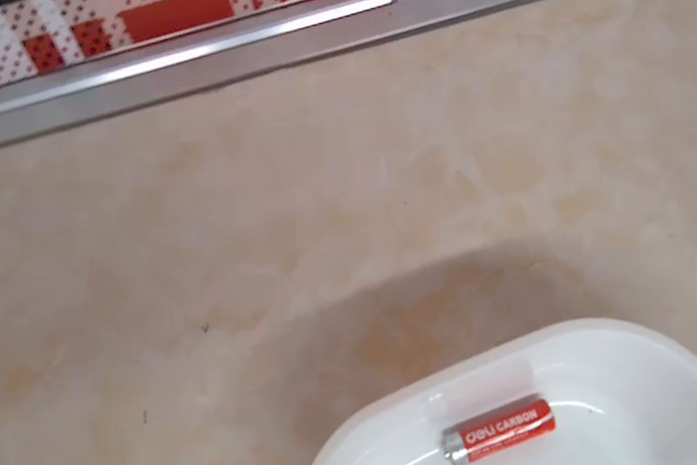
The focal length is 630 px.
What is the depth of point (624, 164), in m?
0.335
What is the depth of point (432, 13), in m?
0.388
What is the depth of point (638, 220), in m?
0.323
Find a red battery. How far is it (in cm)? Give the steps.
Location: (513, 424)
Endpoints: (442, 451), (550, 410)
Size in the image = √((550 - 442)² + (451 - 410)²) = 116 px
Real size ≈ 5.0 cm
Distance from the camera = focal length · real size / size in the image = 630 · 5.0 / 116 = 27.2 cm
